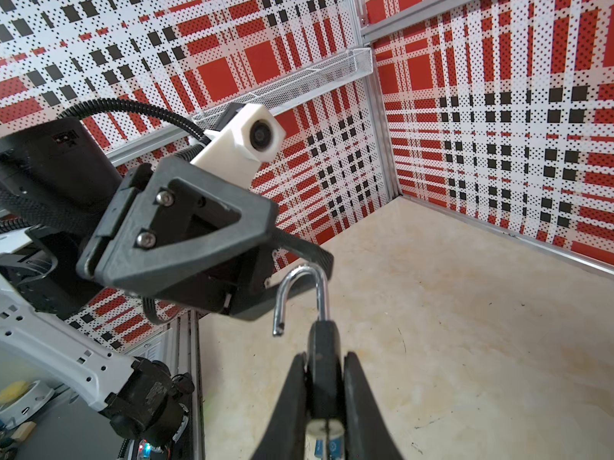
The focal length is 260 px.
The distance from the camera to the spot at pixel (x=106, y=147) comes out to 0.578 m.
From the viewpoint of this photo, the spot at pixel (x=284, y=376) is 0.494 m away.
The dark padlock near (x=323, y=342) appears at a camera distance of 0.091 m.
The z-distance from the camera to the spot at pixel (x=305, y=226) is 0.831 m.
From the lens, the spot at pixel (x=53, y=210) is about 0.176 m away.
